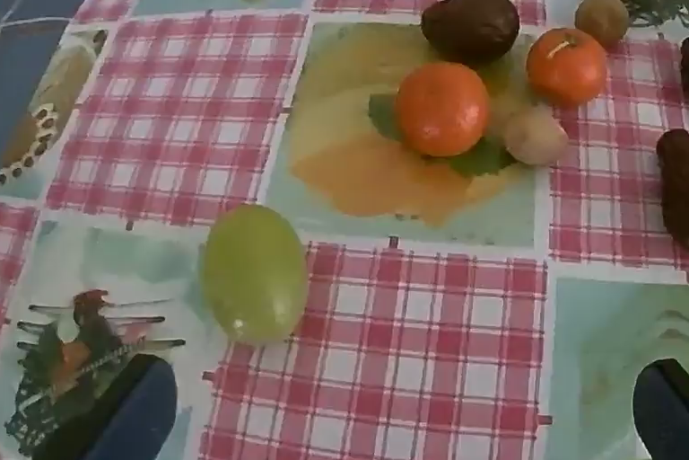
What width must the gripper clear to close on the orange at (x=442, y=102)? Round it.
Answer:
I'd say 4 cm.
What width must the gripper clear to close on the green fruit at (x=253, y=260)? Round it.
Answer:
I'd say 4 cm.
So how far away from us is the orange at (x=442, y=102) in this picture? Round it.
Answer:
Around 21 cm.
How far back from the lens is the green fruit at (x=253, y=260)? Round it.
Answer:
19 cm, roughly.
